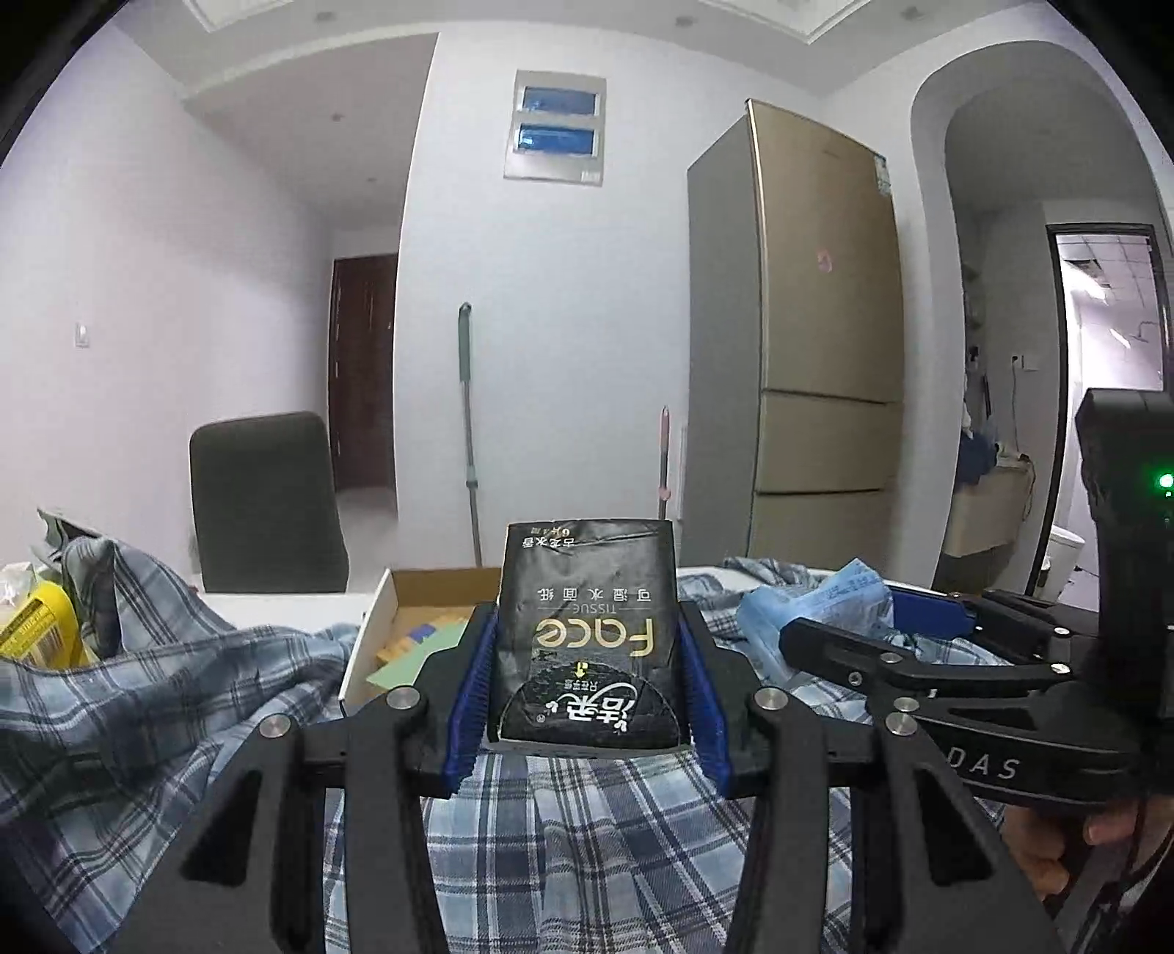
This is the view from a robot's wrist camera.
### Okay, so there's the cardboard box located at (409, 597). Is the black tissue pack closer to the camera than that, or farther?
Closer.

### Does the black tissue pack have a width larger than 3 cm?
Yes.

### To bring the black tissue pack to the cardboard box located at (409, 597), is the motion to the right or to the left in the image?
Left.

